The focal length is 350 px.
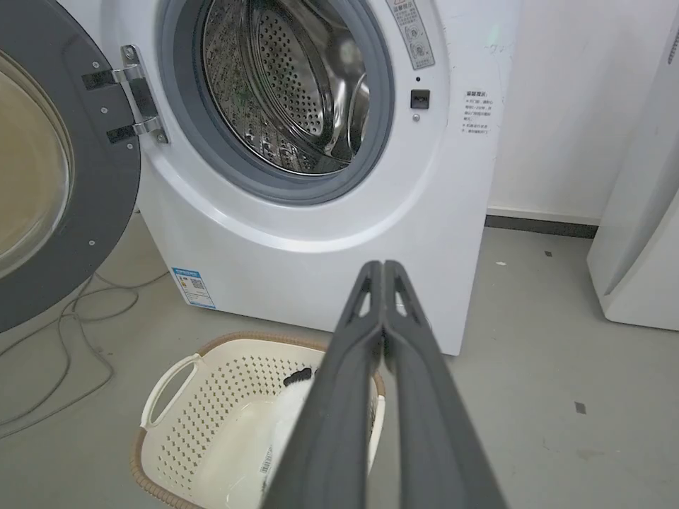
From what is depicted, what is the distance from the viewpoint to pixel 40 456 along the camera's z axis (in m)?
0.609

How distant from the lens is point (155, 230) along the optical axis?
2.277ft

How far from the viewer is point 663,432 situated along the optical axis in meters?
0.498

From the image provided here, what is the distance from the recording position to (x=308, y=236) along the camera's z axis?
0.590 metres

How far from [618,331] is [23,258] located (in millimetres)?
1026

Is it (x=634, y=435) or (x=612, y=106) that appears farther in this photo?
(x=612, y=106)

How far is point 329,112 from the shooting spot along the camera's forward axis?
0.833 m

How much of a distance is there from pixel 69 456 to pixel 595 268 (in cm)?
109.7

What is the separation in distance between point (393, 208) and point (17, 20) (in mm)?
493

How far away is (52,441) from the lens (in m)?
0.627

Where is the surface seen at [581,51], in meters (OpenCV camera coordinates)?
(0.514, -0.434, 0.669)

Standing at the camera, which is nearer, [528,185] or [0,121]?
[0,121]

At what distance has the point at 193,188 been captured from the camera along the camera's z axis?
0.618 meters

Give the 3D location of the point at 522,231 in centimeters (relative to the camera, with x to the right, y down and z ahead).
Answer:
(54.3, -7.0, 97.6)

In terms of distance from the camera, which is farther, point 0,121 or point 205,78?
point 205,78

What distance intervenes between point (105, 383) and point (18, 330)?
13.42 inches

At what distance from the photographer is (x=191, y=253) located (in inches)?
27.55

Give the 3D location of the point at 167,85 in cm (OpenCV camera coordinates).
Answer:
(-24.7, -24.4, 51.6)

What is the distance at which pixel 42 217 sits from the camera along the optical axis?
48.3 cm

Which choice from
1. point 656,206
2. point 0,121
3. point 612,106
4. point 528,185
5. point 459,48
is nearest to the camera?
point 459,48

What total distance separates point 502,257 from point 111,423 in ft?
3.040

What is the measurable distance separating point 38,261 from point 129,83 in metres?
0.277

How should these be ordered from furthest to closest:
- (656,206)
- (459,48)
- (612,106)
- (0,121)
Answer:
(612,106) > (656,206) > (0,121) > (459,48)
